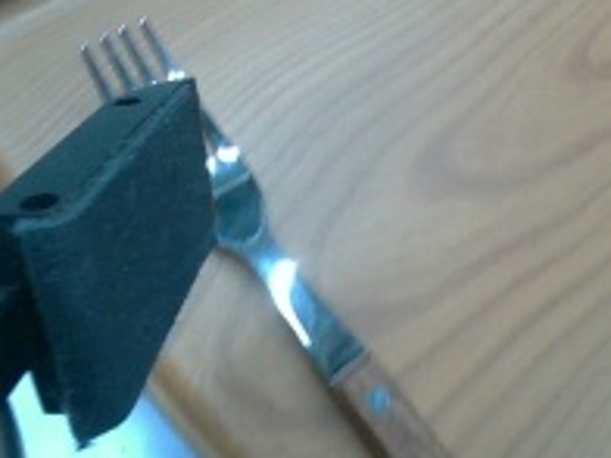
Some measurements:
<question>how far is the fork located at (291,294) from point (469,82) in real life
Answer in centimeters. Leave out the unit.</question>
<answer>9.0</answer>
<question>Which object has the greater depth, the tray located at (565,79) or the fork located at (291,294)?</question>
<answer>tray</answer>
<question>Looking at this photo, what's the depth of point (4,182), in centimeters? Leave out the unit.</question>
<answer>17.9</answer>
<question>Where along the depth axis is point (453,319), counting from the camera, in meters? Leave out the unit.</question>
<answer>0.186</answer>
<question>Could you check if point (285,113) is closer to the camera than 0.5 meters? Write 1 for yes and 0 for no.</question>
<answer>1</answer>
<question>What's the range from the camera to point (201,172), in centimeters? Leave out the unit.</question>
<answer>10.5</answer>
